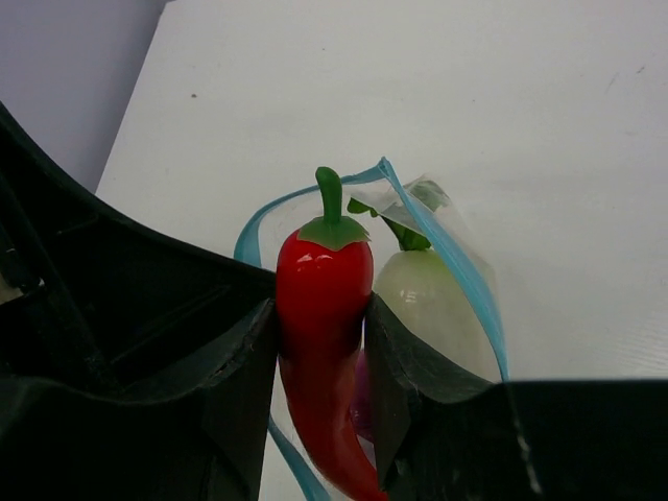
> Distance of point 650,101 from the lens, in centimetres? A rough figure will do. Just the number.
28
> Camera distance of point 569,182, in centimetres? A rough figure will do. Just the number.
29
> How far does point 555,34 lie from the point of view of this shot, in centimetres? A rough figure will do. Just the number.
33
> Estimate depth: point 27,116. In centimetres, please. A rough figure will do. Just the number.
57
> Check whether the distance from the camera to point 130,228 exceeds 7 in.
no
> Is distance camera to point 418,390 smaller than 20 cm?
yes
